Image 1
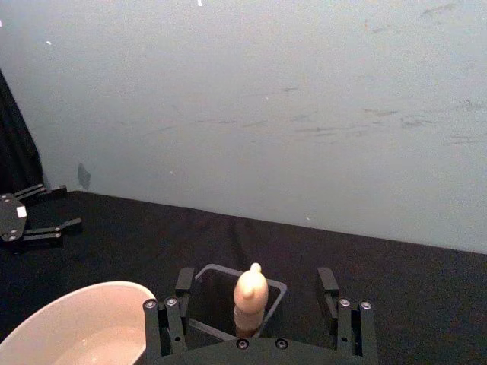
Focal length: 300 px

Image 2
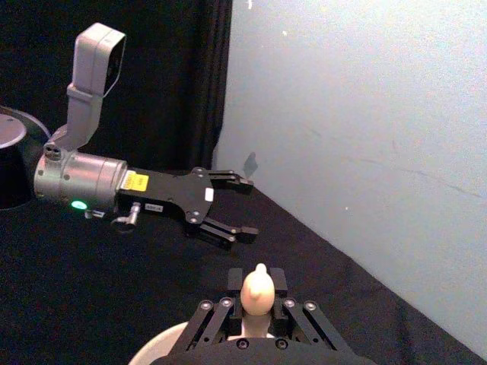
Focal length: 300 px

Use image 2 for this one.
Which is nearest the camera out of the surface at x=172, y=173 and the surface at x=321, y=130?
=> The surface at x=321, y=130.
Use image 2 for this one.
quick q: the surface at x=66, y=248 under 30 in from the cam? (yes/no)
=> Yes.
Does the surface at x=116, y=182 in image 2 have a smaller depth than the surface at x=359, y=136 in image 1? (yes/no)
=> Yes.
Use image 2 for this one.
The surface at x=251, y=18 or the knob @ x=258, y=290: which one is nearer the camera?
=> The knob @ x=258, y=290.
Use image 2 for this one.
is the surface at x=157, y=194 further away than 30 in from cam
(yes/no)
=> No.
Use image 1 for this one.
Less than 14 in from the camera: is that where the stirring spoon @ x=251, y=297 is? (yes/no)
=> Yes.
